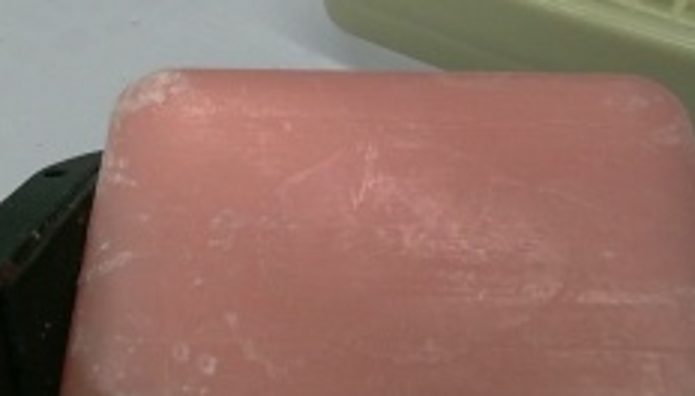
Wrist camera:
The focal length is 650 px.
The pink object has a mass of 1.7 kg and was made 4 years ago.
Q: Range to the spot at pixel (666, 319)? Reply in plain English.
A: 0.068 meters.
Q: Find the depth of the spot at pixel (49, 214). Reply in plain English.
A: 0.076 meters from the camera.
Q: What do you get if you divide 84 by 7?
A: 12
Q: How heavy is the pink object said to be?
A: The pink object is said to have a mass of 1.7 kg.
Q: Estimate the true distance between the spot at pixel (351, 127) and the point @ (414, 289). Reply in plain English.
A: 0.021 meters
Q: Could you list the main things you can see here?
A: Pink slab, pale green object, black object
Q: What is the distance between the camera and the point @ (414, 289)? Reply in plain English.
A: 0.069 meters.
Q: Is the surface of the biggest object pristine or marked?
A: Marked, with whitish scuffs
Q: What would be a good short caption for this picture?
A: Close-up of a scuffed pink slab
